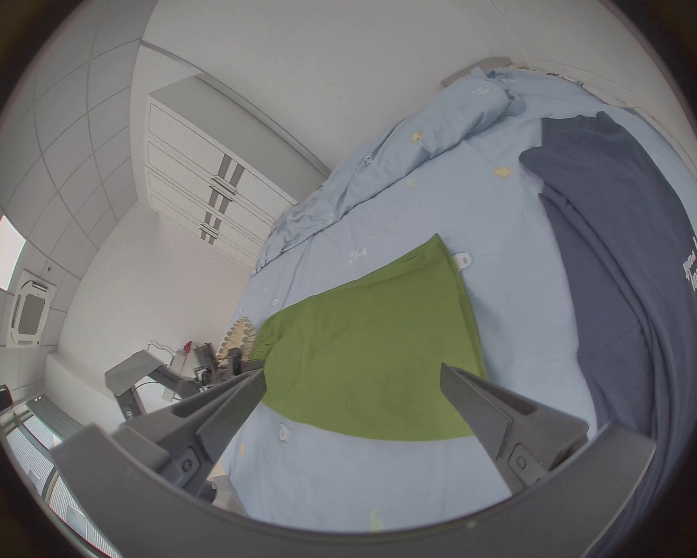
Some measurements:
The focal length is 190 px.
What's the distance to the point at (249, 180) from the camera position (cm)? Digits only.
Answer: 120.2
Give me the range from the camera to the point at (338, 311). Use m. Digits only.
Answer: 0.344
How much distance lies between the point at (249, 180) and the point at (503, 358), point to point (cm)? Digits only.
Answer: 159.8
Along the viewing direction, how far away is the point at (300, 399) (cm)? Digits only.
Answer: 28.0
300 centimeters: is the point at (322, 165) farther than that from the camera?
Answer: No.
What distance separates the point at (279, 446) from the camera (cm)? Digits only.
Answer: 28.3
